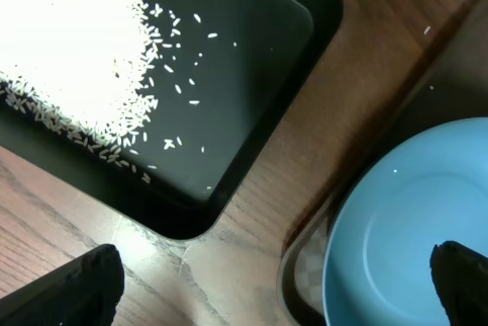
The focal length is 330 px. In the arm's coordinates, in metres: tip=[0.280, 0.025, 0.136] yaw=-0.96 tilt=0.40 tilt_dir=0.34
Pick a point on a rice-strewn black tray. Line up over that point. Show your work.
Rice-strewn black tray: pixel (278, 17)
Where the gripper would land: (251, 177)
Offset right in the image ≈ 0.018 m
Offset up in the image ≈ 0.113 m
Image right, in the arm's axes = (cos(yaw), sin(yaw)) = (cos(-0.96), sin(-0.96)) = (0.574, -0.819)
Image up, in the arm's axes = (-sin(yaw), cos(yaw)) = (0.819, 0.574)
Move = offset right · image right + offset up · image up = 0.018 · (0.574, -0.819) + 0.113 · (0.819, 0.574) = (0.103, 0.050) m
Target = tip + move = (0.280, 0.025) + (0.103, 0.050) = (0.383, 0.075) m
Distance to move = √(0.103² + 0.050²) = 0.114 m
Lined up before moving (within 0.02 m)? 0.114 ≥ 0.02, so no
